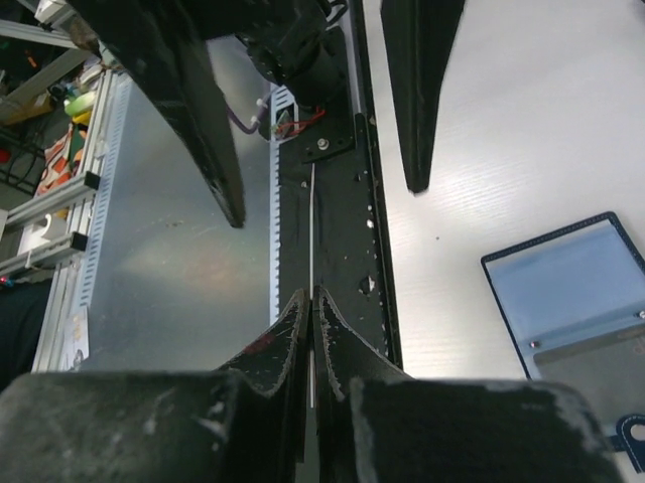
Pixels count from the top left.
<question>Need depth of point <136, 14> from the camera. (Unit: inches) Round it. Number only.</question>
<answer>4</answer>
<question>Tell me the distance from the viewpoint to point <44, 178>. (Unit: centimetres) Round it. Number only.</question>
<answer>215</answer>
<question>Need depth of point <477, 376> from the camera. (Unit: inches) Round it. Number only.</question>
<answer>12</answer>
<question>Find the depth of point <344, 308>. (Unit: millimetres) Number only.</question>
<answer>390</answer>
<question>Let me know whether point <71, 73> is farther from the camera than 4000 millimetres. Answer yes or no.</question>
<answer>no</answer>
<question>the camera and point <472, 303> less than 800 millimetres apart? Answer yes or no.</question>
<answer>yes</answer>
